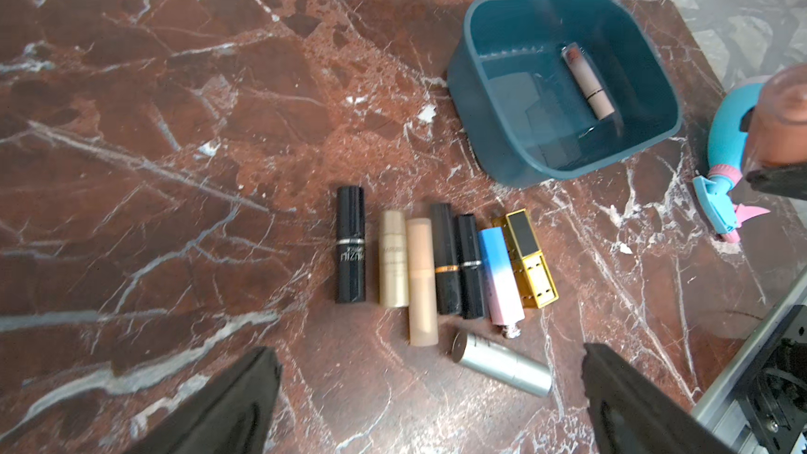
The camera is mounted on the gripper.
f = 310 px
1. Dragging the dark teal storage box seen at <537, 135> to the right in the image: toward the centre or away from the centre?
Away from the centre.
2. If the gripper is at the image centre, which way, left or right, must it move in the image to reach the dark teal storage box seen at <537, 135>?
Right.
